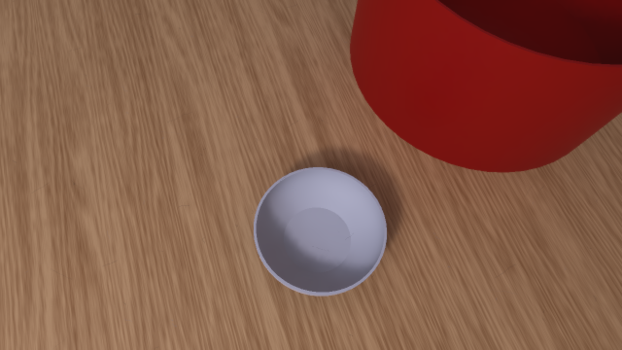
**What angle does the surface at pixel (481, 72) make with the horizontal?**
approx. 90 degrees

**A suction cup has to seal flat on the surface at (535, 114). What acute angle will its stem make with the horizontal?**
approx. 0 degrees

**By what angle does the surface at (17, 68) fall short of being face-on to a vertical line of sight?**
approx. 0 degrees

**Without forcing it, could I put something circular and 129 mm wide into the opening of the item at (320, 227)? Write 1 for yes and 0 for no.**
0

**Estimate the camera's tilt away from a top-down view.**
approx. 26 degrees

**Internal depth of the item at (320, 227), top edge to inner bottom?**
approx. 24 mm

